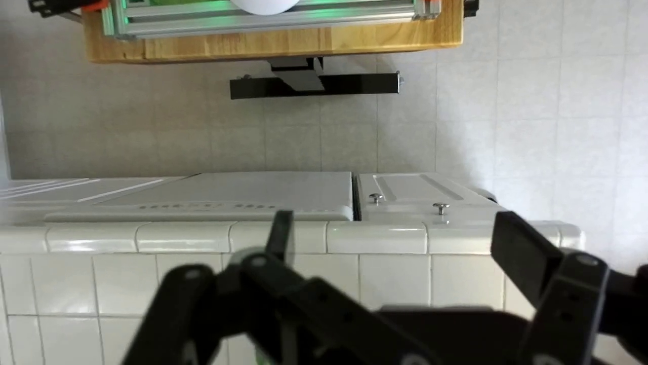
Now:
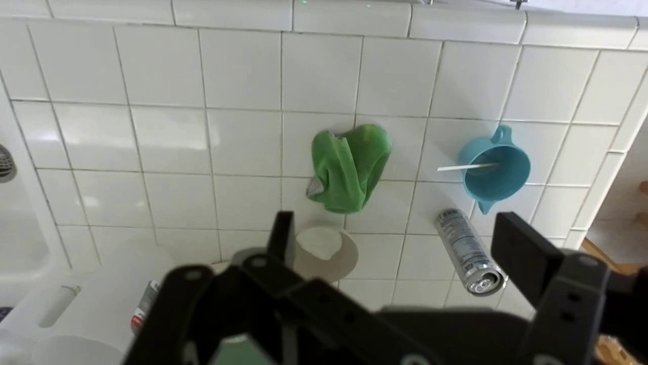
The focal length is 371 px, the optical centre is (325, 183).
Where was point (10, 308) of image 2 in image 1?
out of view
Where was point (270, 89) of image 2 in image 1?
hidden
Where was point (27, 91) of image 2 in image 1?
[21, 307]
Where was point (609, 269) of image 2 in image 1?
on the gripper
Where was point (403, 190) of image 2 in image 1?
out of view
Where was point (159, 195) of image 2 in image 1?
out of view
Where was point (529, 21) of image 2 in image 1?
[429, 235]
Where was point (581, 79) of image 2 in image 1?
[496, 280]
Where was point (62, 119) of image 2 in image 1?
[43, 330]
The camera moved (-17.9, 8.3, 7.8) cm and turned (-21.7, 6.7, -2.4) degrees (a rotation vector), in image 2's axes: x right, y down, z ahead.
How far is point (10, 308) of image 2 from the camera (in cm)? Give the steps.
In image 1: out of view, so can't triangulate
Depth by eye: about 76.5 cm
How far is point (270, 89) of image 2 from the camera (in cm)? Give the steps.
In image 1: hidden, so can't triangulate
Depth by eye: about 53.8 cm
